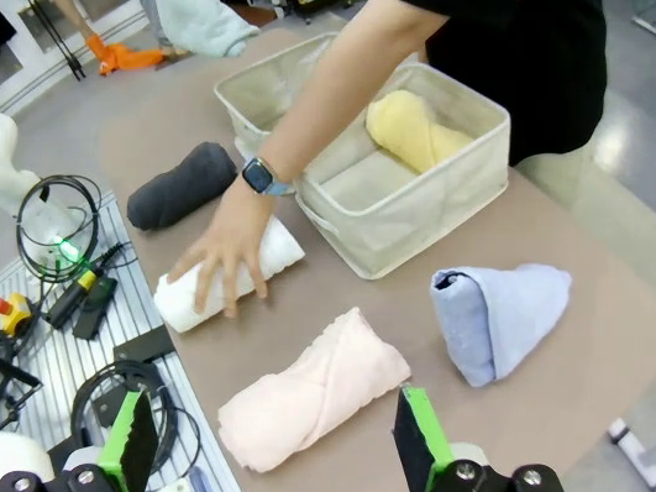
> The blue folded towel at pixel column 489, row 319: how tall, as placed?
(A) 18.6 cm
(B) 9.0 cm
A
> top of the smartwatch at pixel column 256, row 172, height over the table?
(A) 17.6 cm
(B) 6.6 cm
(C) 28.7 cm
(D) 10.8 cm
A
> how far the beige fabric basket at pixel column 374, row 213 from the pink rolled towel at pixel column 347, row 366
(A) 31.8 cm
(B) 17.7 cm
B
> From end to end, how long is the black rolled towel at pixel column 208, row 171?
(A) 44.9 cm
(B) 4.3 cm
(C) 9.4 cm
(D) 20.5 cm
D
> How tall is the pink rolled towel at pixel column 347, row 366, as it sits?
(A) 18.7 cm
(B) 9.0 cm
B
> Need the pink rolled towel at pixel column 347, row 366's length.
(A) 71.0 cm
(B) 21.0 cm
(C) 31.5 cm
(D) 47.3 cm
B
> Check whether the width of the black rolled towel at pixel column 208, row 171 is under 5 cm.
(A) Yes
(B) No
B
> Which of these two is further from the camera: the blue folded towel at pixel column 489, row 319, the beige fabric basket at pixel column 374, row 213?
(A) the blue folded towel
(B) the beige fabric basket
B
